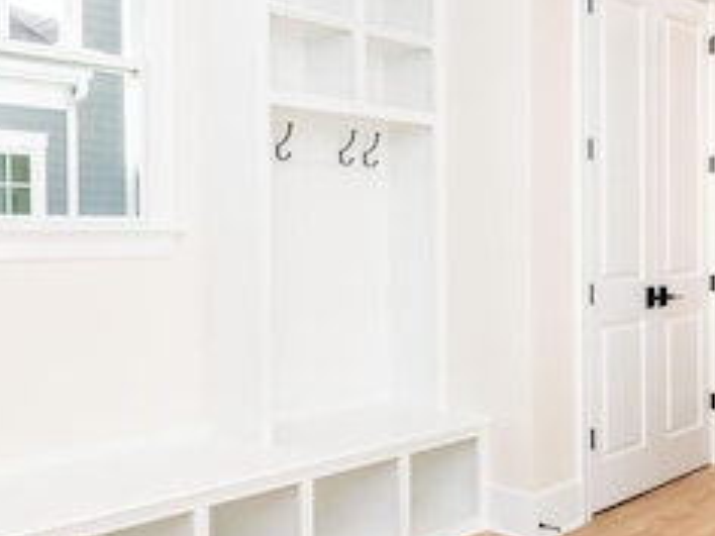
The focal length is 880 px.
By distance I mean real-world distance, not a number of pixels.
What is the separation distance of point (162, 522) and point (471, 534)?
136cm

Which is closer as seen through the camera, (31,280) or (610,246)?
(31,280)

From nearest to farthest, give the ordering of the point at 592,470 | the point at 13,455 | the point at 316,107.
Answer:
1. the point at 13,455
2. the point at 316,107
3. the point at 592,470

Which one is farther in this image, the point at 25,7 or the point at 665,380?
the point at 665,380

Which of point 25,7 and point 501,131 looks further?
point 501,131

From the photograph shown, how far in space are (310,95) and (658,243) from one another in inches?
71.8

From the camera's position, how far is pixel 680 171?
14.1ft

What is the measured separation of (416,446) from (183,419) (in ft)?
2.77

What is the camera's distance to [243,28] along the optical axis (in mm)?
2908

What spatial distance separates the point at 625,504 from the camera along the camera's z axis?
3919 mm

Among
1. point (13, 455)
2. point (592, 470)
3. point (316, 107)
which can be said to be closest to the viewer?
point (13, 455)

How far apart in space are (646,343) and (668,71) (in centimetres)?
125

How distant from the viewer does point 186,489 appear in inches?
97.4

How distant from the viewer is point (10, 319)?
2.57 m

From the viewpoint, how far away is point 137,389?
9.55ft

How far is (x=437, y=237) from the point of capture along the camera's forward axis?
3.60 metres

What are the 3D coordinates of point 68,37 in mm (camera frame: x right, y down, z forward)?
(-945, -746, 2754)

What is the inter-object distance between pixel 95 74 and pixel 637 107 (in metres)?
2.39

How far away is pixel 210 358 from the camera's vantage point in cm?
308

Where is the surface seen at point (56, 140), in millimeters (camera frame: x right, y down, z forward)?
(-980, -411, 2741)

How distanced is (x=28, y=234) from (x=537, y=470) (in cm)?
207

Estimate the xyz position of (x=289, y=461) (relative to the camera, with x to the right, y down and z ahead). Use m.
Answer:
(-0.23, 0.62, 2.78)

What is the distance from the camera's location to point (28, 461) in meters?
2.60
